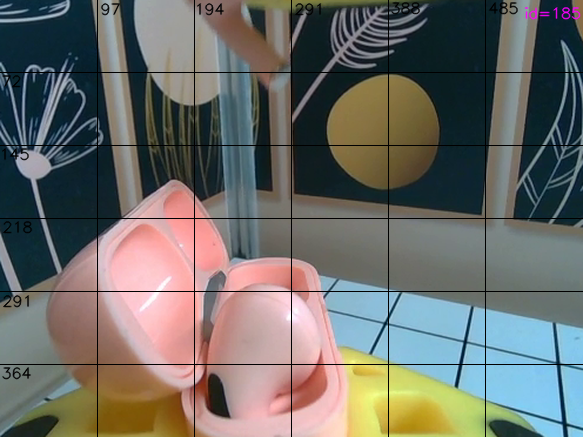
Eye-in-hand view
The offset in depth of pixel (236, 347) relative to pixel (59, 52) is -0.435 metres.
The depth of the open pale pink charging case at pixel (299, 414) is 0.055 metres.
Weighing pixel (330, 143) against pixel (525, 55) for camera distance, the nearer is pixel (525, 55).
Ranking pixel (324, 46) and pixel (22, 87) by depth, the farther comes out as pixel (324, 46).
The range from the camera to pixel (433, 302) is 0.684 metres.
